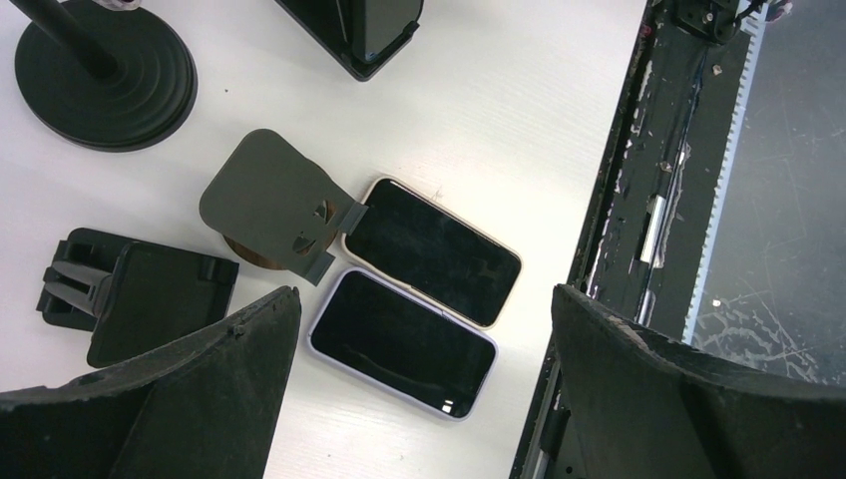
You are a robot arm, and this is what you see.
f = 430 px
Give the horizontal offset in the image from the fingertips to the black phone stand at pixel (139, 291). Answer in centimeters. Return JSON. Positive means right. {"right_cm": -16.1}
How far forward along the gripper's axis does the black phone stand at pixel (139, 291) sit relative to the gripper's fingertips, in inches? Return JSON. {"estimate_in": 2.0}
